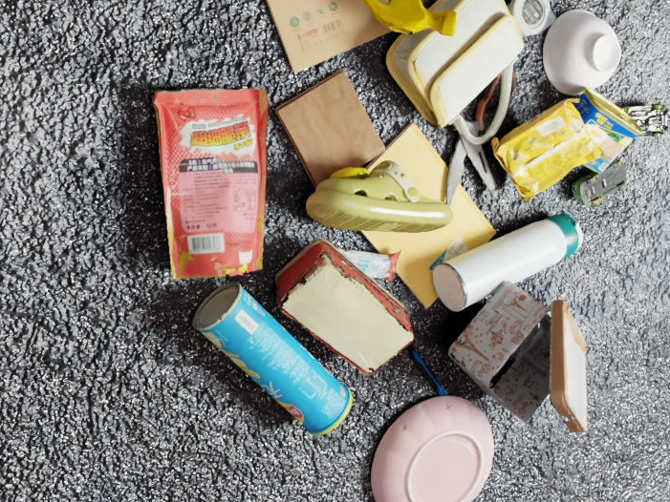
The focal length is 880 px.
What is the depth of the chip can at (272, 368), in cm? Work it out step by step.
Edge pixels: (207, 296), (339, 424)
Actual size across the line of sight ~ 21.7 cm
Apparent size = sqrt((339 - 207)**2 + (424 - 296)**2) = 184 px
Depth = focal length * actual size / apparent size = 880 * 21.7 / 184 = 103.8 cm
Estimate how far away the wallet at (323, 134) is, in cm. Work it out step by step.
Edge pixels: (318, 83), (362, 166)
Actual size across the line of sight ~ 11.2 cm
Apparent size = sqrt((362 - 318)**2 + (166 - 83)**2) = 94 px
Depth = focal length * actual size / apparent size = 880 * 11.2 / 94 = 104.9 cm
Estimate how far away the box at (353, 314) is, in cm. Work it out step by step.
Edge pixels: (287, 263), (397, 354)
Actual size across the line of sight ~ 17.1 cm
Apparent size = sqrt((397 - 287)**2 + (354 - 263)**2) = 143 px
Depth = focal length * actual size / apparent size = 880 * 17.1 / 143 = 105.2 cm
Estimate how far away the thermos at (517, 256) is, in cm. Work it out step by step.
Edge pixels: (436, 294), (577, 225)
Actual size across the line of sight ~ 21.1 cm
Apparent size = sqrt((577 - 436)**2 + (294 - 225)**2) = 157 px
Depth = focal length * actual size / apparent size = 880 * 21.1 / 157 = 118.3 cm
